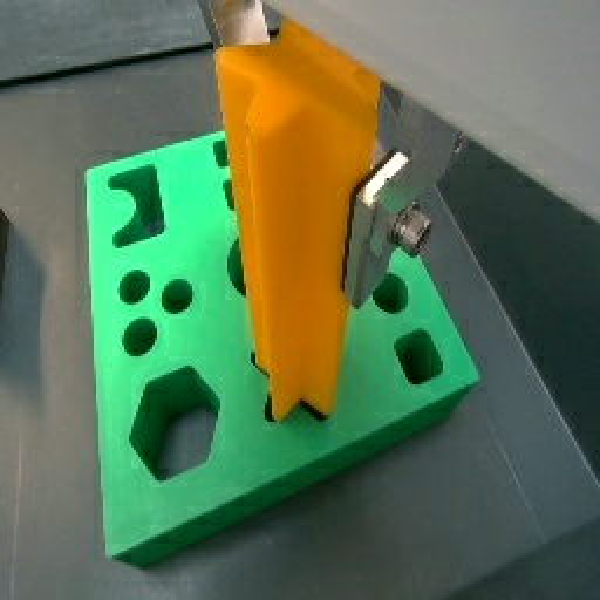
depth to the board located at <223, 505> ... 7.8 inches.
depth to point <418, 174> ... 4.0 inches.
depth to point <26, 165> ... 14.6 inches.
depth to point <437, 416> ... 9.9 inches.
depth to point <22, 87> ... 16.7 inches.
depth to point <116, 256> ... 10.4 inches.
